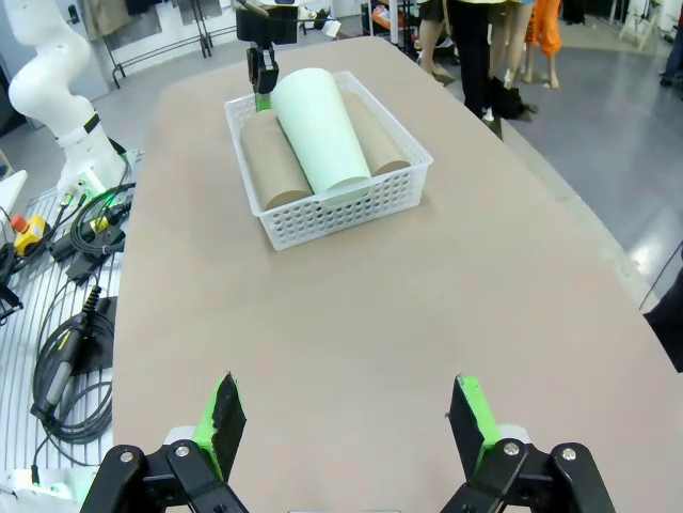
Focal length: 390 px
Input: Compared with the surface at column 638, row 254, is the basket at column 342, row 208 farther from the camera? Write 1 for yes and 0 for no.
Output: 0
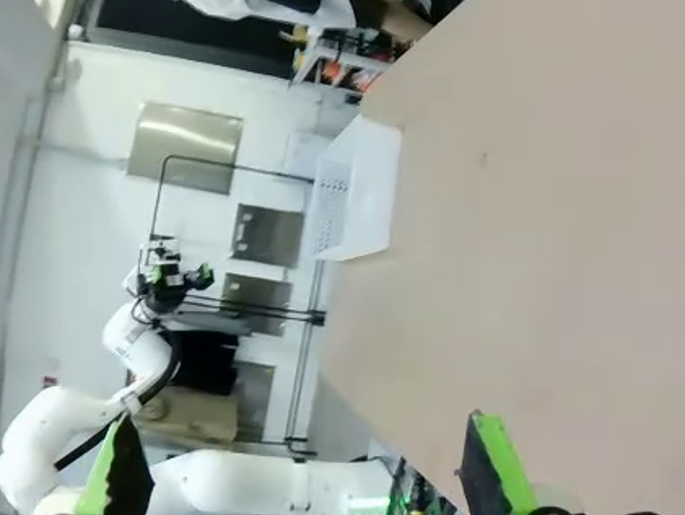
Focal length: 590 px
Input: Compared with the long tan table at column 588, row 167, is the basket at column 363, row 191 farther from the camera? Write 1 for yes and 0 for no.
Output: 1
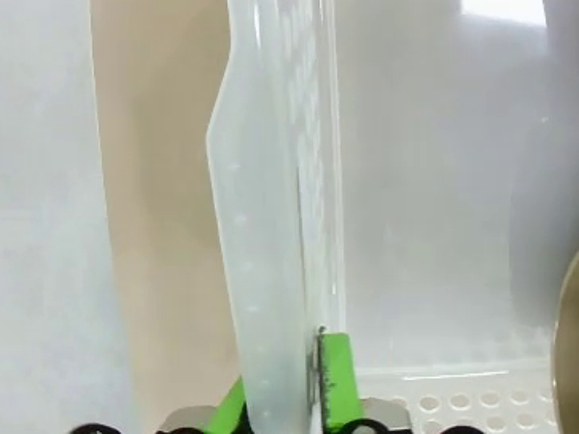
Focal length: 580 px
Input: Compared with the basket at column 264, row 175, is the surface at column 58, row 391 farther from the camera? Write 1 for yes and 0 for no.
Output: 1
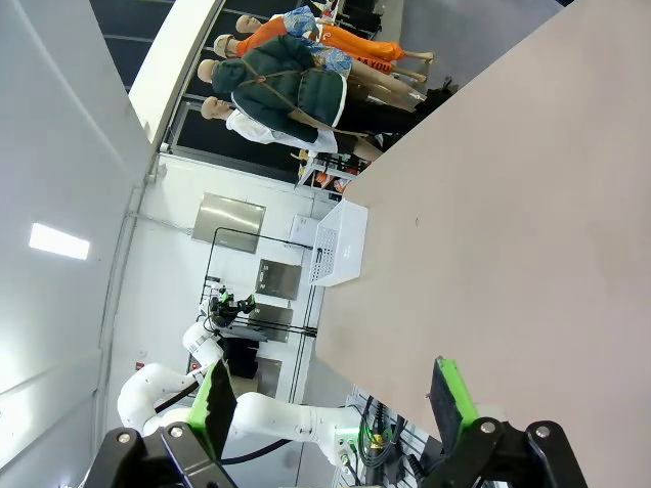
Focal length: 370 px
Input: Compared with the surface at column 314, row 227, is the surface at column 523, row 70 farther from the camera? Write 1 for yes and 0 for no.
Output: 0
